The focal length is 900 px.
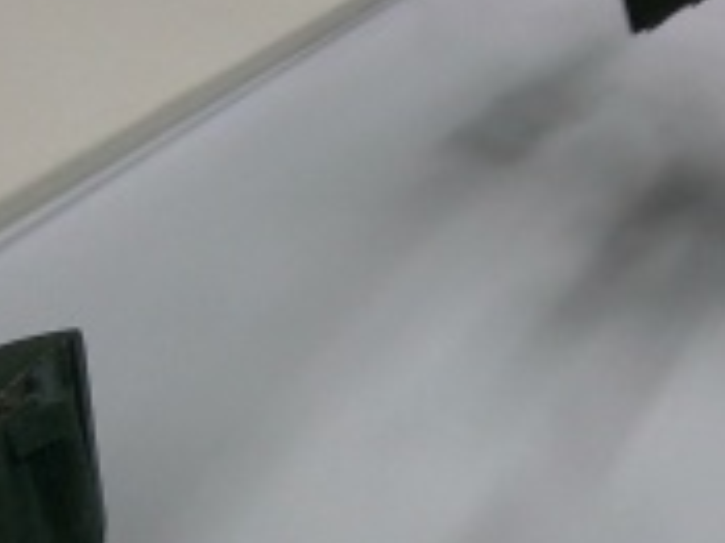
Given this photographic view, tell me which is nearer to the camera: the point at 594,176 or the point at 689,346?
the point at 689,346

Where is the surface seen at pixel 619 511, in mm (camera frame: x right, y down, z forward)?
(63, 59, 213)

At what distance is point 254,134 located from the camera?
11.27 inches

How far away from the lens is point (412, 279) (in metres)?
0.256

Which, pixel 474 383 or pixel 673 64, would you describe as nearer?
pixel 474 383

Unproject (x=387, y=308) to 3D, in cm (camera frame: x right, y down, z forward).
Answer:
(0.7, 1.0, 24.6)

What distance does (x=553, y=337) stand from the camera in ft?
0.821

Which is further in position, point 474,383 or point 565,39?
point 565,39

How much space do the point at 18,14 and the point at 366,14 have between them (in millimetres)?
124

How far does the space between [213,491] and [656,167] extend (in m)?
0.206

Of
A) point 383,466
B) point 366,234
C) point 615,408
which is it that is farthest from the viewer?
point 366,234

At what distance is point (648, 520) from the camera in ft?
0.698

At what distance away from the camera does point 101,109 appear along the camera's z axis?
257 mm

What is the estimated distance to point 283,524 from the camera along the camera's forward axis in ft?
0.637

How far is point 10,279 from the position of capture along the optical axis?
0.226 m

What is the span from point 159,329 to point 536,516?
102 millimetres

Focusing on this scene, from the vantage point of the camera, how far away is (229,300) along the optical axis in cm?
23.6

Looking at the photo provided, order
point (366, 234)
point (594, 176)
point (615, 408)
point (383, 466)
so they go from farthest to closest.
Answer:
point (594, 176) > point (366, 234) > point (615, 408) > point (383, 466)

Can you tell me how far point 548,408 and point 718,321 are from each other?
0.249 ft

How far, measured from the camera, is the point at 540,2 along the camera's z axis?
39.1 centimetres

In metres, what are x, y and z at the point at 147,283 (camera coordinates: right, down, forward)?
(-0.054, 0.004, 0.235)

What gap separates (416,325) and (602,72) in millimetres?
173

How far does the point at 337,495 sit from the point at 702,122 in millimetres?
234
